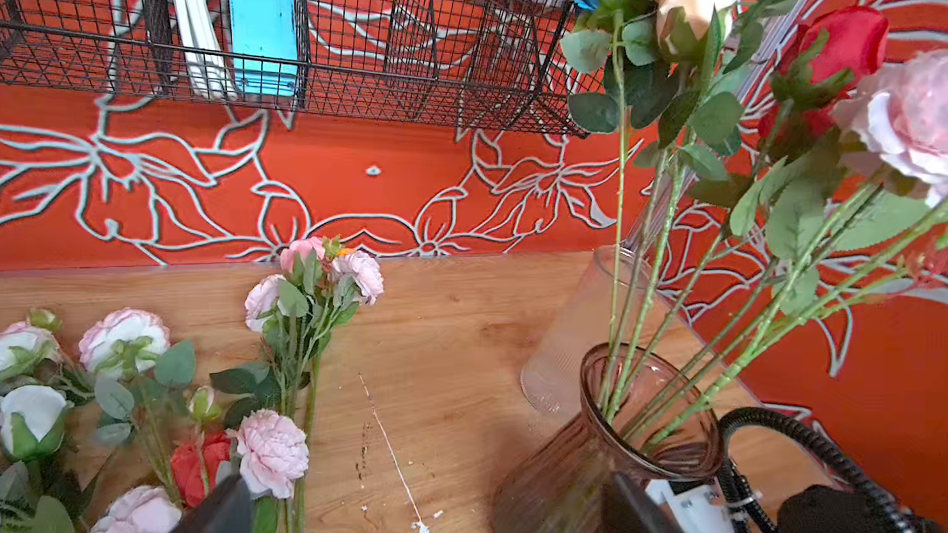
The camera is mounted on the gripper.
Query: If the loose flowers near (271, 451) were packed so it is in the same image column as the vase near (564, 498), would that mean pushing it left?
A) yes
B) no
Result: B
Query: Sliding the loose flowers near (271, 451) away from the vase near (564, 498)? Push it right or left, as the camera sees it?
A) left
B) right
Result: A
